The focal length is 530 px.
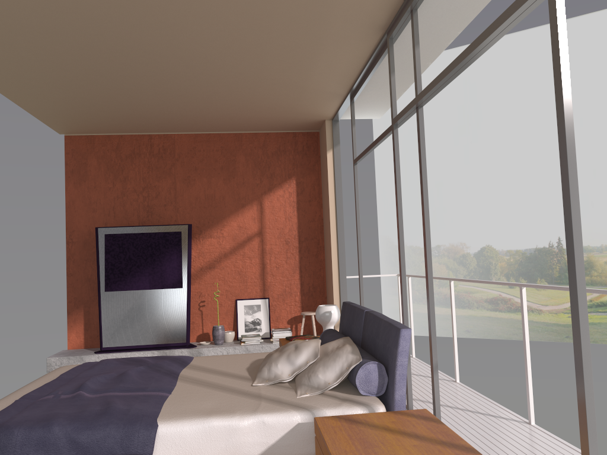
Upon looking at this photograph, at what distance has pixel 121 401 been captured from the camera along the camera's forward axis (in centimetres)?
287

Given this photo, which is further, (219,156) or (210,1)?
(219,156)

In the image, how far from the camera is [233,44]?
4429mm

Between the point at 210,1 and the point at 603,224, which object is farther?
the point at 603,224

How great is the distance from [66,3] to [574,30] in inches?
861

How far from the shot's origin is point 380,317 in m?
3.26

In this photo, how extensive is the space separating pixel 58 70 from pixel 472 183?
2020 centimetres

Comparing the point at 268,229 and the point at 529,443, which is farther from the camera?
the point at 268,229

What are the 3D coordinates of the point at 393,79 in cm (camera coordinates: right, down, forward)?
(73, -120, 424)

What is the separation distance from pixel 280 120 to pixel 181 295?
260 centimetres

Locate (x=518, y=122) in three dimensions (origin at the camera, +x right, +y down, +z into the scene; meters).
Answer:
(8.86, -4.34, 21.67)

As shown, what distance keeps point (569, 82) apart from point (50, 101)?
5349mm

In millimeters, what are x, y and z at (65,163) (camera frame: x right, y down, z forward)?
(-3214, -861, 7099)

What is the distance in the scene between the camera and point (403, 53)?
188 inches

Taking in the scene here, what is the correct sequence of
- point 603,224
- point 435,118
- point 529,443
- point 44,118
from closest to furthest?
point 529,443
point 44,118
point 603,224
point 435,118

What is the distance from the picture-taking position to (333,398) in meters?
2.83

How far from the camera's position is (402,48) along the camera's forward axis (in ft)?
15.4

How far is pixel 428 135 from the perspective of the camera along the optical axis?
23.8 m

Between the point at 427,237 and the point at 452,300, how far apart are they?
171 cm

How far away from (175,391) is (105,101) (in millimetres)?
3818

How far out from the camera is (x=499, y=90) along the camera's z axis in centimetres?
2212

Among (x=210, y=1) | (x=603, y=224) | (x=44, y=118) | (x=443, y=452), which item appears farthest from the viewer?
(x=603, y=224)

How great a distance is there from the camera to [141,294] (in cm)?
667
